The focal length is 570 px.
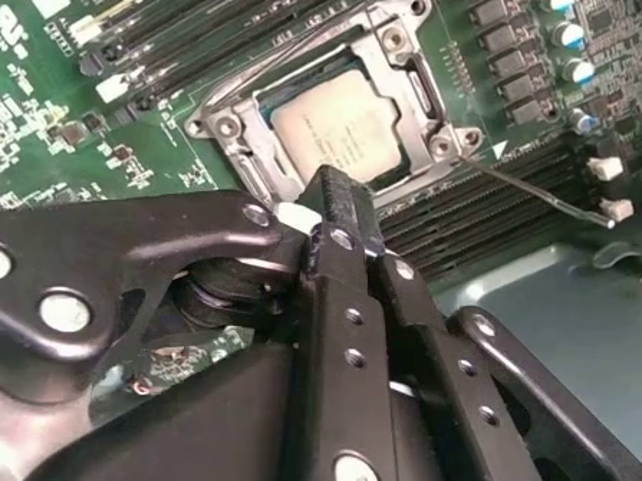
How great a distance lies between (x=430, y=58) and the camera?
218mm

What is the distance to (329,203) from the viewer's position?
0.484 ft

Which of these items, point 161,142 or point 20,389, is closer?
point 20,389

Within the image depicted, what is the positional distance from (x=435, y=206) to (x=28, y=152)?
0.171 meters

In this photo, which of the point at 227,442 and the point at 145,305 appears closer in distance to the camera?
the point at 227,442

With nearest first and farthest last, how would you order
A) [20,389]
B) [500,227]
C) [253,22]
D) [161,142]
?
[20,389], [253,22], [161,142], [500,227]

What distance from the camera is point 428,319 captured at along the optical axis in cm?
11.1

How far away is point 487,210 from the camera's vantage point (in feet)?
0.813

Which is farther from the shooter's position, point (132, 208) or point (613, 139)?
point (613, 139)

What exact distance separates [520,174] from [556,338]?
0.068 meters

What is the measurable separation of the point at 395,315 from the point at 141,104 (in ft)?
0.458

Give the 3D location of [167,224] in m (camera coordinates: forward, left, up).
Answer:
(0.094, 0.026, 0.003)

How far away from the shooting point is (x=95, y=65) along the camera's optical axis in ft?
0.638

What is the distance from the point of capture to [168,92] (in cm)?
21.4

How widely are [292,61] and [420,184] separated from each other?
0.074 m

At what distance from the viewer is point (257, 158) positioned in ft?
0.741

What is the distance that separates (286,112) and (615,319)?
147 millimetres

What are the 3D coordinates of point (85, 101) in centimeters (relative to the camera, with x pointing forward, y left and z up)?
(21.8, 9.3, 5.5)

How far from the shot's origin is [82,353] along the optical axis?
6.4 cm

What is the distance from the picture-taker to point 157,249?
8.8cm

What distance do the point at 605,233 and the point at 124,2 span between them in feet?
0.711

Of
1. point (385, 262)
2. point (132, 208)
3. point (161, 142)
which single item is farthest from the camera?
point (161, 142)

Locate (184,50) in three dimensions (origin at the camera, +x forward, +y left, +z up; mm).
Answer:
(208, 51, 71)
